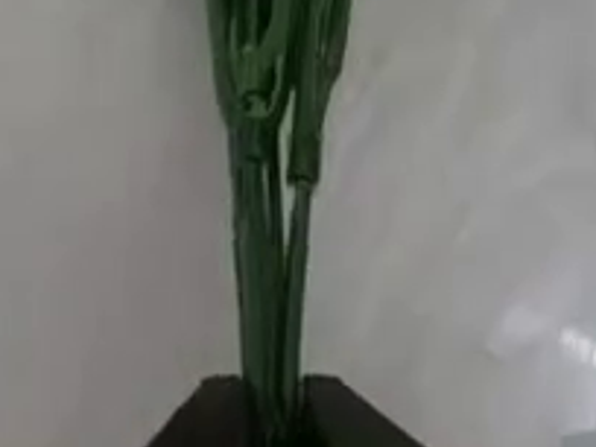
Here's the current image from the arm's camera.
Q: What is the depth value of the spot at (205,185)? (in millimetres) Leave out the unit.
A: 144
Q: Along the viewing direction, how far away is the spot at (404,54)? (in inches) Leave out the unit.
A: 6
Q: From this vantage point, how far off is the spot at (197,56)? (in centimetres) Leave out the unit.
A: 15
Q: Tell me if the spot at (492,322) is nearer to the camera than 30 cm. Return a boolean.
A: True
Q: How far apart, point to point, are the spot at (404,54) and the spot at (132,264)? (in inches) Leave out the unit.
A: 2
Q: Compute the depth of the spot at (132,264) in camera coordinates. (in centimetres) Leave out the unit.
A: 14
